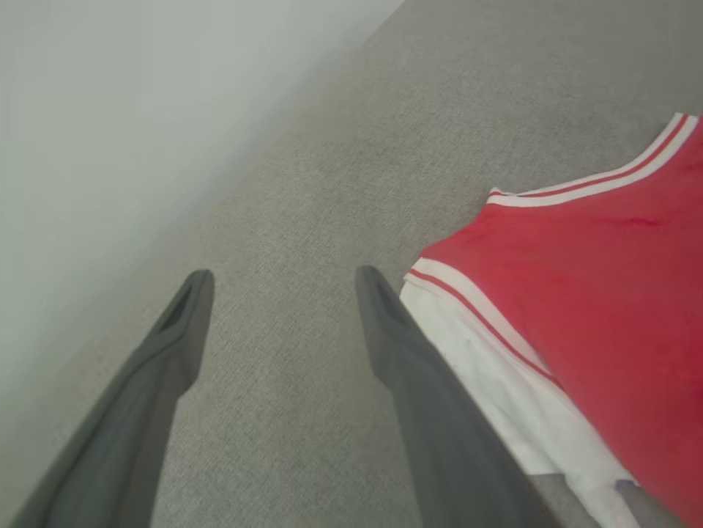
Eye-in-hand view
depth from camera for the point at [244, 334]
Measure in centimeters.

Estimated at 24.7 centimeters.

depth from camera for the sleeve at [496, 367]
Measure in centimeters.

Estimated at 19.5 centimeters.

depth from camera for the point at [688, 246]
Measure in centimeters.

Estimated at 21.4 centimeters.

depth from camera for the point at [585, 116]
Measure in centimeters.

Estimated at 29.1 centimeters.

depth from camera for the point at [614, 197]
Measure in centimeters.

Estimated at 24.8 centimeters.

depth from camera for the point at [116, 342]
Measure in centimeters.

Estimated at 26.5 centimeters.

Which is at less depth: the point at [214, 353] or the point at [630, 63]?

I'd say the point at [214, 353].

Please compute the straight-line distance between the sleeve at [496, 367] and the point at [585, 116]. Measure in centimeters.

About 22.0 centimeters.

